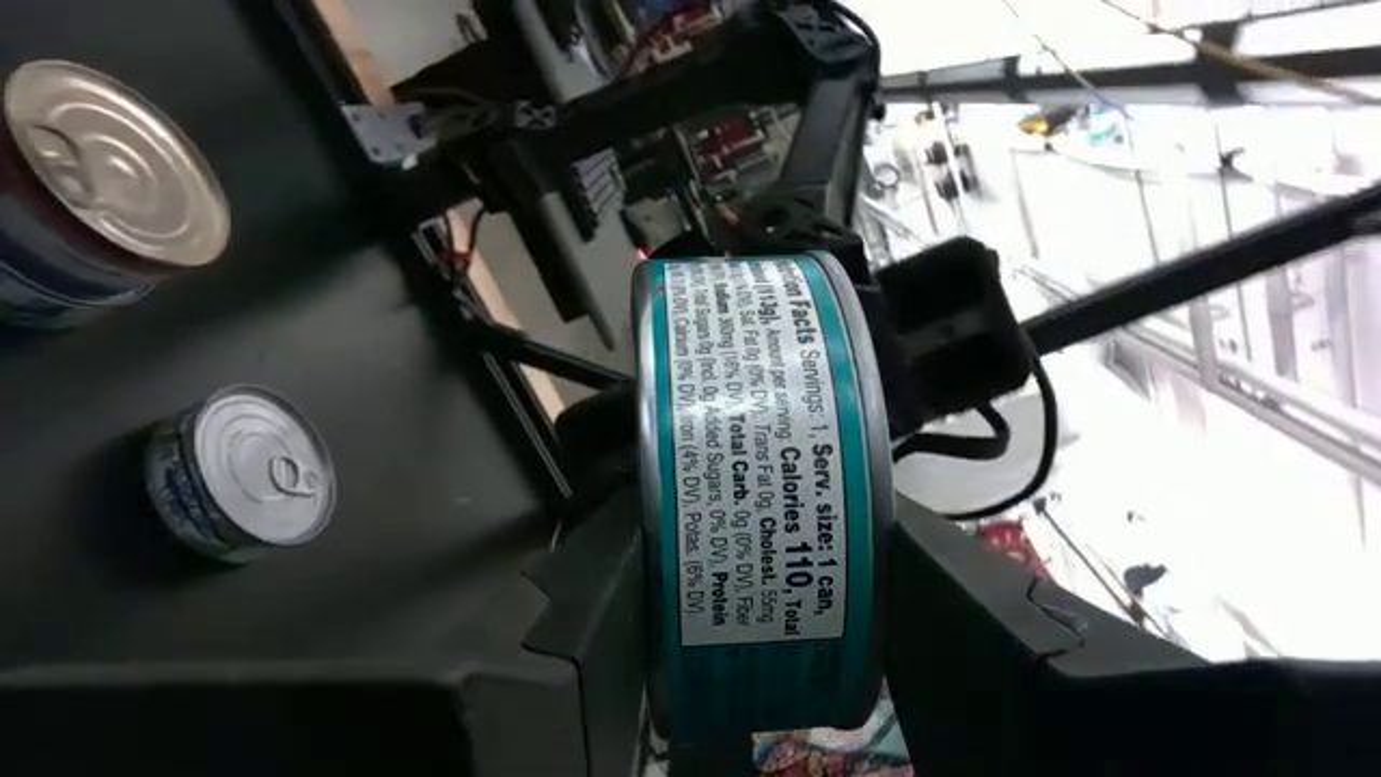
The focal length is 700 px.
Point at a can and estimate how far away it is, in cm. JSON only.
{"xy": [238, 462], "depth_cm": 33.1}
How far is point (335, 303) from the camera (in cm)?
50.7
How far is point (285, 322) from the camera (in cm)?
44.7
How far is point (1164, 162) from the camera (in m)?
3.060
